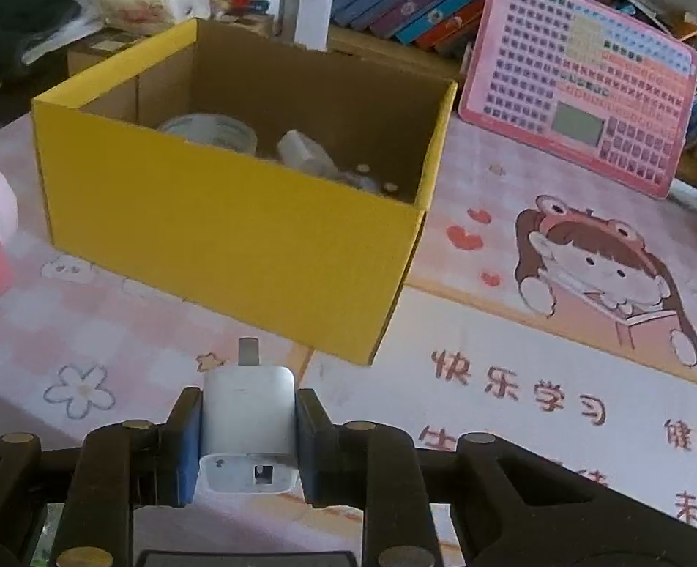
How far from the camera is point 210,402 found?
12.1cm

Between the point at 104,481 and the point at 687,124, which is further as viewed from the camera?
the point at 687,124

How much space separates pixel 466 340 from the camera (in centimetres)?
37.3

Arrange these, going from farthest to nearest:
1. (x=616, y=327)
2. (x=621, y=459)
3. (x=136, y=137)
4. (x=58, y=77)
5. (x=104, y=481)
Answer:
(x=58, y=77) > (x=616, y=327) > (x=621, y=459) > (x=136, y=137) > (x=104, y=481)

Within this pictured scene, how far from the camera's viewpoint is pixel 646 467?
323mm

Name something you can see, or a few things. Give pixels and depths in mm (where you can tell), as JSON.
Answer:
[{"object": "pink keyboard toy", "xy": [578, 78], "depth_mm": 626}, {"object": "small white charger plug", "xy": [249, 414], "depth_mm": 120}, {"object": "open yellow cardboard box", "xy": [234, 231], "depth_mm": 294}, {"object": "tape roll", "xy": [212, 129]}]

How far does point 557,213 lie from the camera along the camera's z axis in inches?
21.36

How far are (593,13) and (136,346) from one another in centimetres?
66.4

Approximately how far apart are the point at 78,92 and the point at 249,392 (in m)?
0.282

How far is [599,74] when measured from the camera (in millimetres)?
620

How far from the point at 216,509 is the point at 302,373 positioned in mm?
100

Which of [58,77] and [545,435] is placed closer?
[545,435]

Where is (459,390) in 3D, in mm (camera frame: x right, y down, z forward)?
(72, 67, 339)

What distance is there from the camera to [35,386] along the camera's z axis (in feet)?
0.873

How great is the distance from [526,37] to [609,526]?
2.245 ft

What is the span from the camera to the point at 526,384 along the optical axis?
0.356 m

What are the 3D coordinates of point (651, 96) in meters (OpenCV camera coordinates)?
(0.412, -0.237, 0.615)

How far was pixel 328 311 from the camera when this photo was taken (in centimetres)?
31.5
